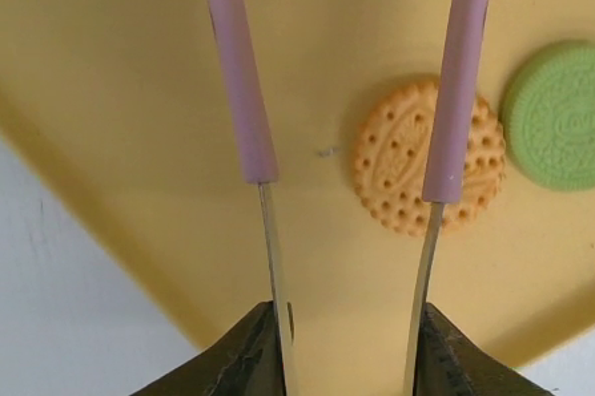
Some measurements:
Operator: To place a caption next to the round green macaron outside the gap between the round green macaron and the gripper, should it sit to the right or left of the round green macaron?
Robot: right
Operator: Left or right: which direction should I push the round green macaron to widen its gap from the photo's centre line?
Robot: right
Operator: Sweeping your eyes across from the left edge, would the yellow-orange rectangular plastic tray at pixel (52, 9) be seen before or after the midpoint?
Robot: before
